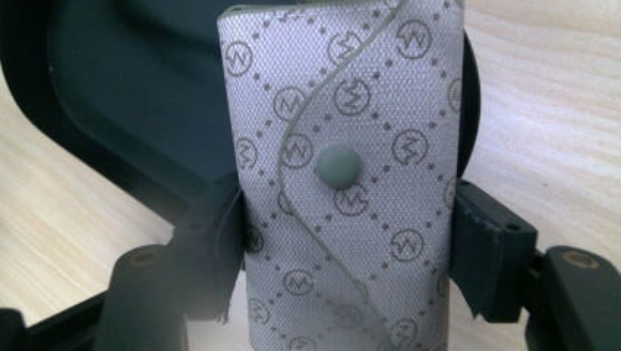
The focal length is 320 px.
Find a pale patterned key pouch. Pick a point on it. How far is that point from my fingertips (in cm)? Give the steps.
Where the fingertips would meet: at (335, 193), depth: about 11.2 cm
Pale patterned key pouch: at (343, 69), depth: about 6.8 cm
Ahead = object depth - fingertip depth = 6.8 - 11.2 = -4.4 cm
Right of the fingertips: about -0.2 cm
Down from the fingertips: about -2.9 cm
Distance = sqrt(ahead^2 + right^2 + down^2) = sqrt((-4.4)^2 + (-0.2)^2 + (-2.9)^2) = 5.3 cm
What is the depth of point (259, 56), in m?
0.07
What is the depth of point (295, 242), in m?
0.08
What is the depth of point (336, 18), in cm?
6.6
